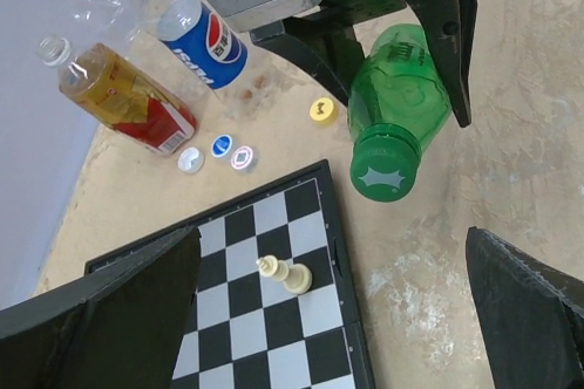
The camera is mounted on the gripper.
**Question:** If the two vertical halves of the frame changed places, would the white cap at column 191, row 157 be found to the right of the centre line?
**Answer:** yes

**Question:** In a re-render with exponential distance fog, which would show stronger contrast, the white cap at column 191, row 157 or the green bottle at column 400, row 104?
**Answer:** the green bottle

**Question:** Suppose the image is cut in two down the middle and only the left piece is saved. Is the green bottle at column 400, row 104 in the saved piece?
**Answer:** no

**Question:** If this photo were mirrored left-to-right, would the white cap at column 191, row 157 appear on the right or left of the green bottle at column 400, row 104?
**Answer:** right

